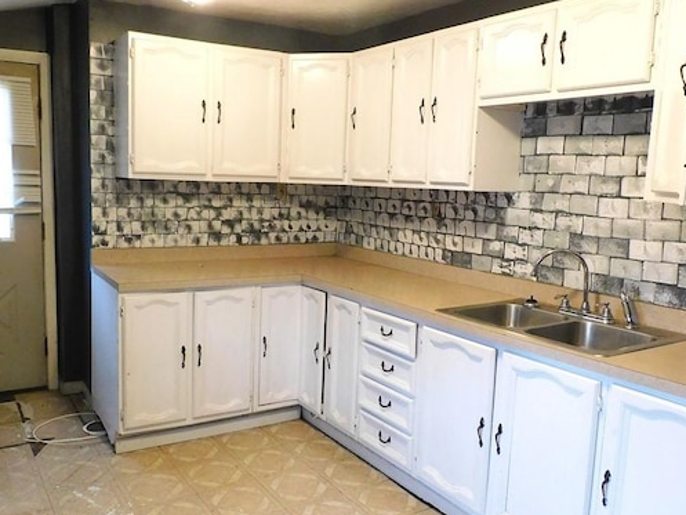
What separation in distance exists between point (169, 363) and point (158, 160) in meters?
1.09

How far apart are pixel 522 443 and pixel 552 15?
5.41ft

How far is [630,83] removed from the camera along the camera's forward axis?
7.44 ft

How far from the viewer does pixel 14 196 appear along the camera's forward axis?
366 centimetres

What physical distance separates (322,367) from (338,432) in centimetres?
36

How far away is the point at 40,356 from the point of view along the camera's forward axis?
387cm

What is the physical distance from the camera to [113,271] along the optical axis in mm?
3242

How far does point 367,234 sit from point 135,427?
1880mm

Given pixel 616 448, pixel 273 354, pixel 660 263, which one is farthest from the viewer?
pixel 273 354

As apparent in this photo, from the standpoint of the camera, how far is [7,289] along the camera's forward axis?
12.2ft

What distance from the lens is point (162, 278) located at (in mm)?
3076

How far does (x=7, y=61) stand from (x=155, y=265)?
150 centimetres

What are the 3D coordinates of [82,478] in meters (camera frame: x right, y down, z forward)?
(-1.22, 1.03, 2.80)

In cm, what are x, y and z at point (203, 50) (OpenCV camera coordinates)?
(-76, -113, 336)

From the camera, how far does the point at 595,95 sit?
2419 millimetres

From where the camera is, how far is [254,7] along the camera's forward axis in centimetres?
349

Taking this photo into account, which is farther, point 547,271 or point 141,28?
point 141,28

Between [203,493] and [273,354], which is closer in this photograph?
[203,493]

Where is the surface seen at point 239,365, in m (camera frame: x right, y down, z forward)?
(-0.57, 0.59, 3.35)

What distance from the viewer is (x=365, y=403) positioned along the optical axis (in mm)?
3050

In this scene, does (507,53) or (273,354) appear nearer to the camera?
(507,53)

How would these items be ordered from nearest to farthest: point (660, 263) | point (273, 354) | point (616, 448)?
point (616, 448)
point (660, 263)
point (273, 354)

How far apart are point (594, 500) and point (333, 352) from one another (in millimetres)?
1535
